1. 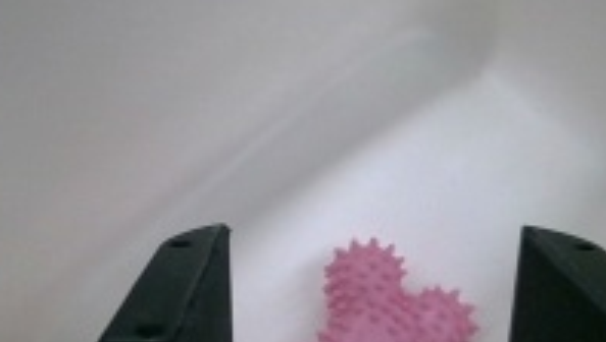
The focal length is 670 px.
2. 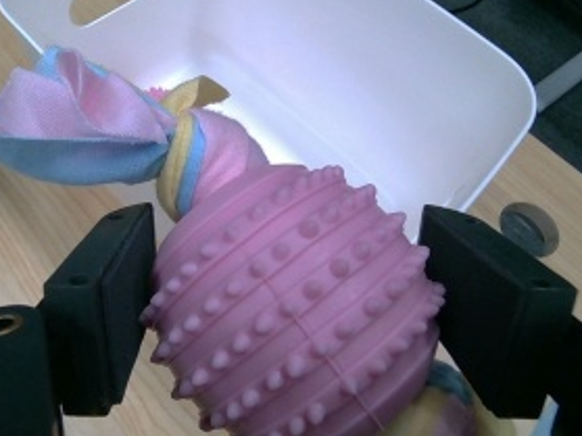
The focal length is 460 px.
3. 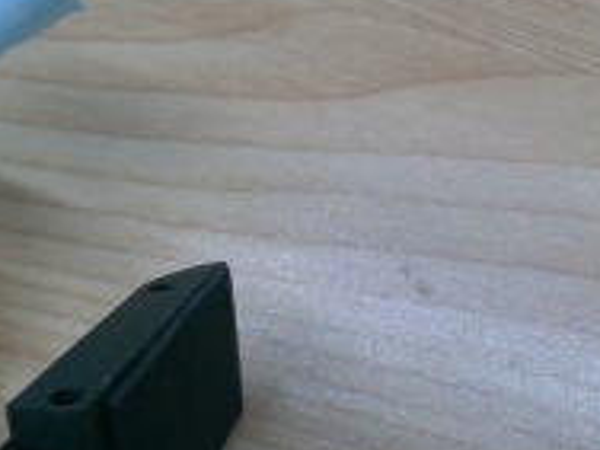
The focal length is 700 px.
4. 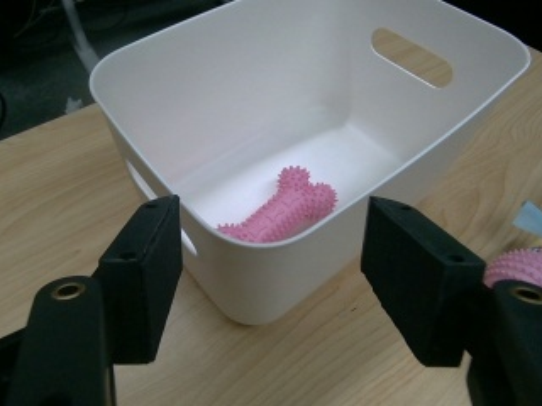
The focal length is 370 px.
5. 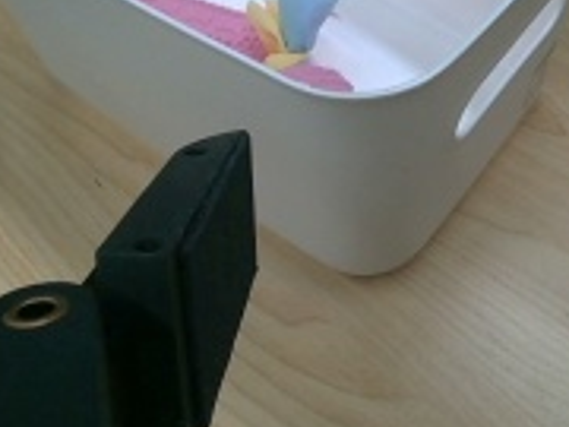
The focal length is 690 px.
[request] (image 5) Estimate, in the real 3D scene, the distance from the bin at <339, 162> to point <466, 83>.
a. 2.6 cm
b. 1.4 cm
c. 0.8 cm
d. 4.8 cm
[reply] d
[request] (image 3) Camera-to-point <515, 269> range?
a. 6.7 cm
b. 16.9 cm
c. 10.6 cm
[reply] c
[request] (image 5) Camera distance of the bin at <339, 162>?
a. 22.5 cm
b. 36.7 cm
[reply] a
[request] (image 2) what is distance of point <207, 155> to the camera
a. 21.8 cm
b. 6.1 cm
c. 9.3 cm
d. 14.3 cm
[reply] c
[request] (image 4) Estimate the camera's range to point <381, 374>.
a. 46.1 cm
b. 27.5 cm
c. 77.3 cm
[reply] b
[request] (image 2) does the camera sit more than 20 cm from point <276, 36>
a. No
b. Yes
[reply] b
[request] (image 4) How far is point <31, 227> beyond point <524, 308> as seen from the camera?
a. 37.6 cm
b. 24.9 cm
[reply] b
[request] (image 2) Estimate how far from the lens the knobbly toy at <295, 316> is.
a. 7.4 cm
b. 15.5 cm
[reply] a
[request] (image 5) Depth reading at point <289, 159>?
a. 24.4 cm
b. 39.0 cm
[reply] a
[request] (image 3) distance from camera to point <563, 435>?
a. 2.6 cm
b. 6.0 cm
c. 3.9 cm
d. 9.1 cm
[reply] d
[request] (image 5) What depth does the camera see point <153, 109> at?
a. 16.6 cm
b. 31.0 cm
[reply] b
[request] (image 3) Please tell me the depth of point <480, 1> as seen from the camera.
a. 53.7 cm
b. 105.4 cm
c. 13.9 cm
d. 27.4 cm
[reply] c
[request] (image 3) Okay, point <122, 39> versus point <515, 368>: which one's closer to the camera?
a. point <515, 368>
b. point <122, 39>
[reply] a
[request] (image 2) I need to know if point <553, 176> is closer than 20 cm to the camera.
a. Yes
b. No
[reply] b
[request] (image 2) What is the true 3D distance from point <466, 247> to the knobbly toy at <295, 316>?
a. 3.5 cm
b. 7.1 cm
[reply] a
